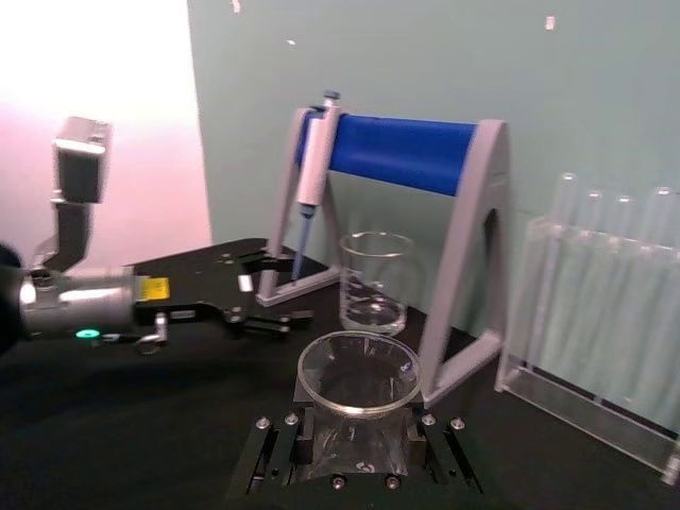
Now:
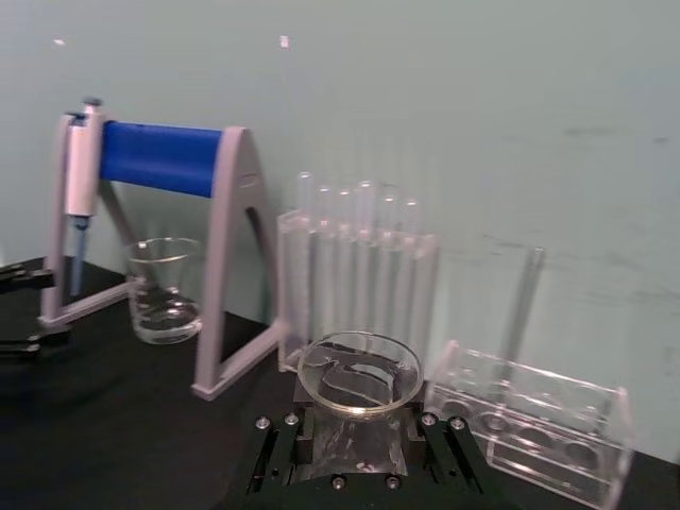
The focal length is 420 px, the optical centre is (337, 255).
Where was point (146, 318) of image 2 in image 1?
[353, 310]
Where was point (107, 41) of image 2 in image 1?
[339, 38]
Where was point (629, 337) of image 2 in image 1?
out of view
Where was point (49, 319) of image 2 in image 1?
[265, 298]
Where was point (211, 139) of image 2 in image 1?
[462, 133]
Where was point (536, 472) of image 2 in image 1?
out of view
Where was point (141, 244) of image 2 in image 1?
[354, 237]
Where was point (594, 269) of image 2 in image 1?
out of view
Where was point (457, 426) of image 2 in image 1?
on the gripper
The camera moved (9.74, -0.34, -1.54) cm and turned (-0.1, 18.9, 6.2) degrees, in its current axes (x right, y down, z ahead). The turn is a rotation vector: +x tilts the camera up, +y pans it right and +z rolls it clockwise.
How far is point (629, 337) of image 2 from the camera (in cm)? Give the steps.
Match in image 1: out of view, so can't triangulate
Estimated depth ≈ 36.6 cm
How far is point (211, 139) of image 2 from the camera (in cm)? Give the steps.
Match in image 1: (462, 133)
Lens distortion: small
Corrected for the turn = (462, 133) rotated by (0.1, -18.9, -6.2) degrees = (307, 132)
Parallax in x = 307 - 211 = 96 px
Pixels from centre = 307 - 337 = -30 px
Depth = (focal length × move right - pixels from centre × move ahead) / parallax = (420 × 9.74 - (-30) × (-1.54)) / 96 = (4090.8 - 46.2) / 96 = 4044.6 / 96 = 42.1 cm
